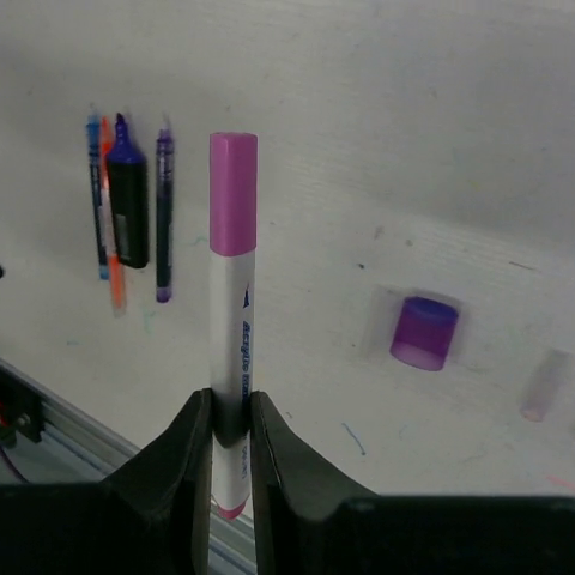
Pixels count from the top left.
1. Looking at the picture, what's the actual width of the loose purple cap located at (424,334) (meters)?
0.026 meters.
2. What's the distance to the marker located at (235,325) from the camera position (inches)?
5.2 inches.
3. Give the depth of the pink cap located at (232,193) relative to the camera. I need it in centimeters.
11.8 centimeters.
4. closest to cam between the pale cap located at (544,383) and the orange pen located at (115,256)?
The pale cap.
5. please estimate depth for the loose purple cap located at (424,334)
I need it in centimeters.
22.8 centimeters.
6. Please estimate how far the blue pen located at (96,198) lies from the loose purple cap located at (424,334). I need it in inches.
8.8 inches.
